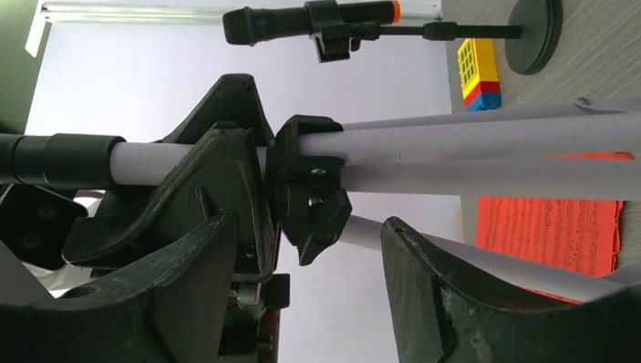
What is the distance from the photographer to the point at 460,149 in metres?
0.146

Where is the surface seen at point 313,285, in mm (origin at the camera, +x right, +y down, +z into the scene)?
(-15, 206, 787)

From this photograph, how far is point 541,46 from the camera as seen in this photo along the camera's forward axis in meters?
0.486

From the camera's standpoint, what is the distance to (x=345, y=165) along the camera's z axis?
0.486 feet

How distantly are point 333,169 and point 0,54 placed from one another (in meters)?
2.408

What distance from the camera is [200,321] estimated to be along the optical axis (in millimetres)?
102

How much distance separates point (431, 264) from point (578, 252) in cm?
43.3

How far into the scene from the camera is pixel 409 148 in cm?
14.5

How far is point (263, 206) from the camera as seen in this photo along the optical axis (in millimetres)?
166

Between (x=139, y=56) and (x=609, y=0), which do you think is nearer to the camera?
(x=609, y=0)

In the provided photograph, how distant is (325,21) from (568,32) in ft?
0.945

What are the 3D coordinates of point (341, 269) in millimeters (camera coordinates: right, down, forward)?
(42, 178, 799)

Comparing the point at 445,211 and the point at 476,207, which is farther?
the point at 445,211

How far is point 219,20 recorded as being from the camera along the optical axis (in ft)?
2.997

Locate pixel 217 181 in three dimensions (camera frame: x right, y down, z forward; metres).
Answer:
(-0.040, 0.000, 0.153)

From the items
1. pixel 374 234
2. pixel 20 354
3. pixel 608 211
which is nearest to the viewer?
pixel 20 354

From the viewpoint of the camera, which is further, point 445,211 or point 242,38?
point 445,211

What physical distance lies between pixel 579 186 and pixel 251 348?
237 mm

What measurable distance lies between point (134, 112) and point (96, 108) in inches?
3.31

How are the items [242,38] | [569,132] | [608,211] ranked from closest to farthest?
1. [569,132]
2. [608,211]
3. [242,38]

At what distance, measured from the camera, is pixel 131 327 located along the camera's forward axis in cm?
6.4

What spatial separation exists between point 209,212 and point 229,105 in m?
0.045

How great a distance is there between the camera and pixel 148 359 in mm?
70
